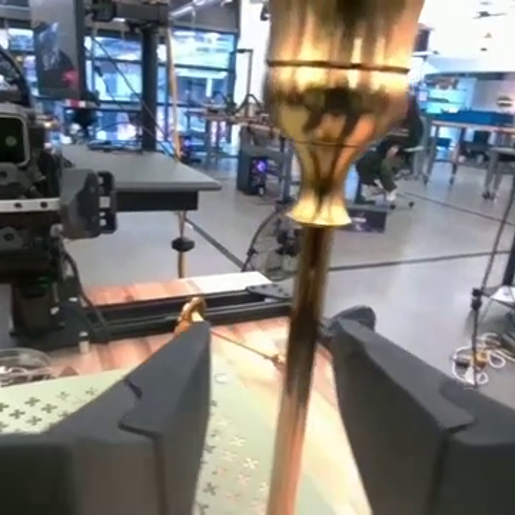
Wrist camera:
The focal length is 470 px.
Prompt: How much up-down offset separates the gold candle stick holder located at (341,40) from the TCP's approach line in the tool frame (millimetres)? A rough figure will do. Use signs: + is down.
Response: -63

Prompt: left/right distance from the fingertips to the gold candle stick holder located at (341,40)
In millimetres, please. A rough figure will do. Use signs: + is right.
Response: +8

Prompt: i need the depth for the gold candle stick holder located at (341,40)
In millimetres, please. A rough figure will do.
Response: 77

